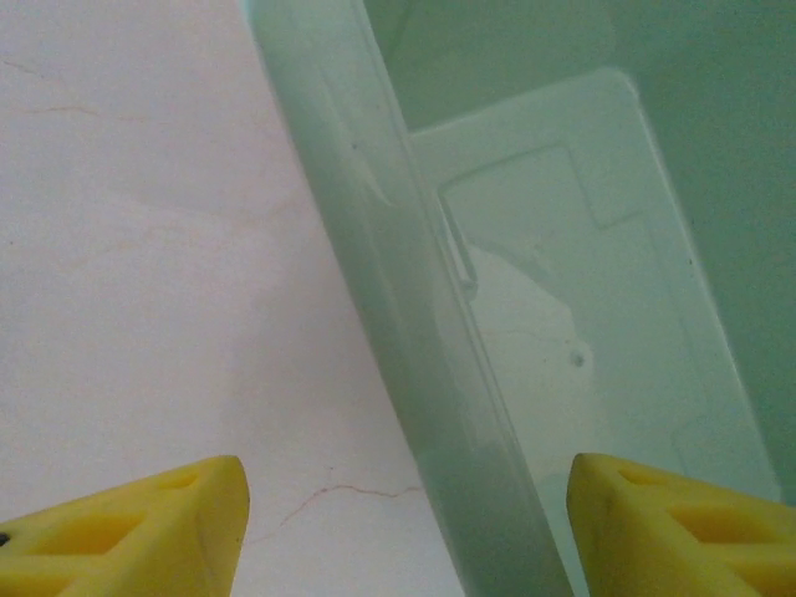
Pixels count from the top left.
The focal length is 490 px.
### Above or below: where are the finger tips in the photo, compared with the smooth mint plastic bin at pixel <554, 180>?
below

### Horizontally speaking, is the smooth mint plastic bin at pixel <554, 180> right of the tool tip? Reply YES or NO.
YES

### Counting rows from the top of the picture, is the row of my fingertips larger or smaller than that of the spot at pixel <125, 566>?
smaller

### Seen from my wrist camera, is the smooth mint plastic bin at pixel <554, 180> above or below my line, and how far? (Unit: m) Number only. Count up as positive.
+0.011

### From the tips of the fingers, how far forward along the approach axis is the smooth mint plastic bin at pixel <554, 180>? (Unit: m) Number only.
0.212

